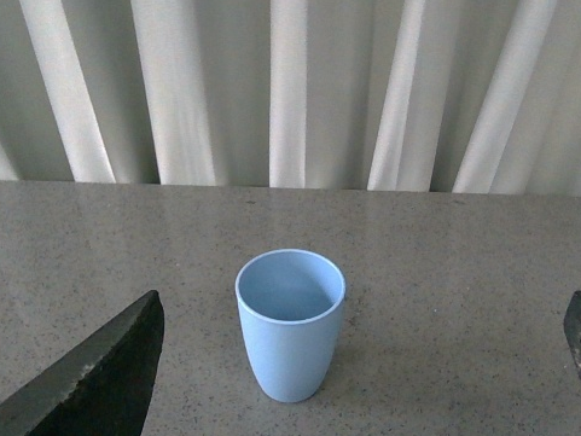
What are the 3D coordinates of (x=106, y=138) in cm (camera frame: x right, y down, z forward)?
(-23.7, -10.3, 63.1)

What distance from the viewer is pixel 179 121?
616 millimetres

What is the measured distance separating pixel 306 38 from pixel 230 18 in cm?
10.0

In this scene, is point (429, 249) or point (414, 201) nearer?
point (429, 249)

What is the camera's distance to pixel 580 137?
0.627m

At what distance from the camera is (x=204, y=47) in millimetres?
564

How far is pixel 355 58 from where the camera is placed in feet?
1.917

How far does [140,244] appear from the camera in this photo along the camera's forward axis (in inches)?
21.96

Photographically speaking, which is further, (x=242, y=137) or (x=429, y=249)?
(x=242, y=137)

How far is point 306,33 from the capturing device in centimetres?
52.9

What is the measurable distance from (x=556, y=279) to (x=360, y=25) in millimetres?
363

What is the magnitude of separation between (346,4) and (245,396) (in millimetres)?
426

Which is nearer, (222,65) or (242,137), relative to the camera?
(222,65)

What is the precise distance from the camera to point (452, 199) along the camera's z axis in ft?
2.113

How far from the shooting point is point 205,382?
0.402 metres

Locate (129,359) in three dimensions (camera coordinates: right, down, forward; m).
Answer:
(-0.028, 0.024, 0.085)

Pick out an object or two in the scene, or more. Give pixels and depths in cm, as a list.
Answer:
- blue cup (289, 325): 31.3 cm

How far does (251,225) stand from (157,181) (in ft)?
0.670
